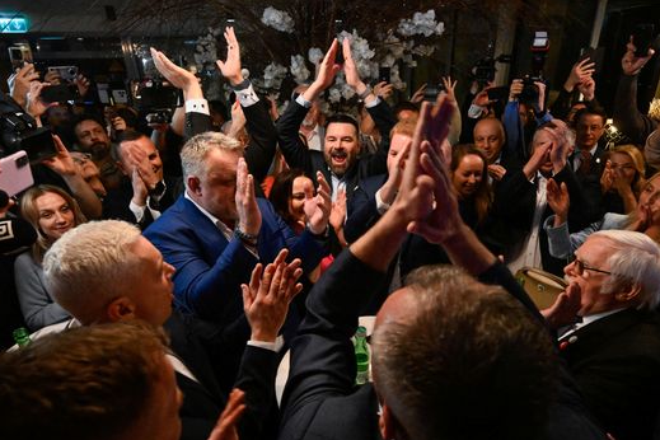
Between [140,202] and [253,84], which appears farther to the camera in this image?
[253,84]

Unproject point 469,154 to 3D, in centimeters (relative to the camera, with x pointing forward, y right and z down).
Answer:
(260, 84, -38)

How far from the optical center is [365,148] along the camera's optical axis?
13.1 ft

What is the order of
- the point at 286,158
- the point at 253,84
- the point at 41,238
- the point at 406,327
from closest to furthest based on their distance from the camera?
1. the point at 406,327
2. the point at 41,238
3. the point at 286,158
4. the point at 253,84

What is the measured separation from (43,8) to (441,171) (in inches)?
253

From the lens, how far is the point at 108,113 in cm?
485

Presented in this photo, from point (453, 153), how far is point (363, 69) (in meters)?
1.13

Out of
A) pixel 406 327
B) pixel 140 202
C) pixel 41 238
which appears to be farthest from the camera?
pixel 140 202

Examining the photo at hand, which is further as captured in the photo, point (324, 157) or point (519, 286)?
point (324, 157)

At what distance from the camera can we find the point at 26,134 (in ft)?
5.86

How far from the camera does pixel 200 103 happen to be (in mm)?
2845

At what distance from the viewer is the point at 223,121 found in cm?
452

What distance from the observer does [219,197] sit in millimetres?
1991

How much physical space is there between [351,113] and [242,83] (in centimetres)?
133

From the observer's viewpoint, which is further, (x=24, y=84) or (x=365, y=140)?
(x=365, y=140)

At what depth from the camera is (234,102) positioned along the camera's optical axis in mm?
3939

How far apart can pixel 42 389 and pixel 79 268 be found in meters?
0.61

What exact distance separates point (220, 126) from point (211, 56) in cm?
82

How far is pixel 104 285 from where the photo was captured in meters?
1.18

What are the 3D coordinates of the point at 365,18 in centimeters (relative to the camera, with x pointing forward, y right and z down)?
(354, 29, -158)

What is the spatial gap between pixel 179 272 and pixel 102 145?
2.33 metres

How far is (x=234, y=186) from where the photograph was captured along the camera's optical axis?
203 cm

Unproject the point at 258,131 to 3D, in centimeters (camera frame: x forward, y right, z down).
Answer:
(292, -46, -57)
